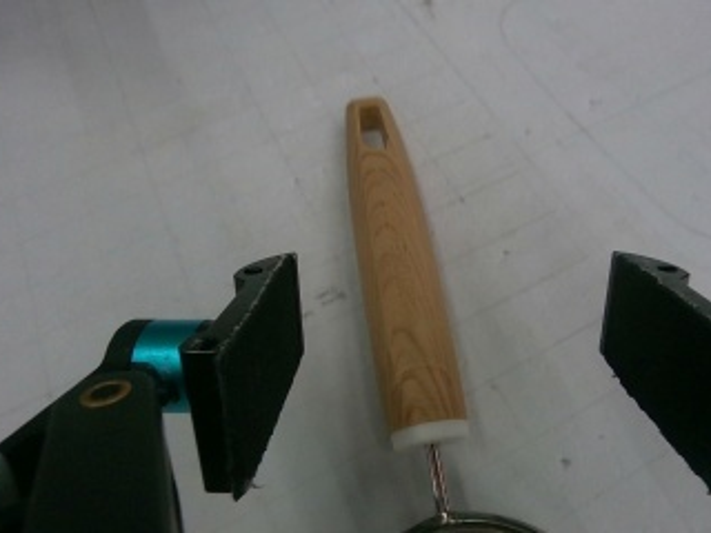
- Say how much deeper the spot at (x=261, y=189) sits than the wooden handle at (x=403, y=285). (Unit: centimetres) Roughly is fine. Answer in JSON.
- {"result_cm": 5}
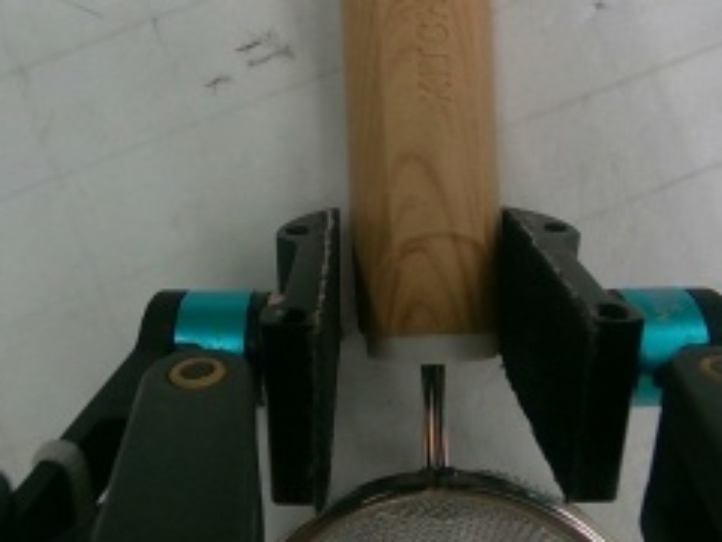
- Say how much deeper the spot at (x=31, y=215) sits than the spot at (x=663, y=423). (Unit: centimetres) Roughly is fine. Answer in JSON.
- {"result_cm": 4}
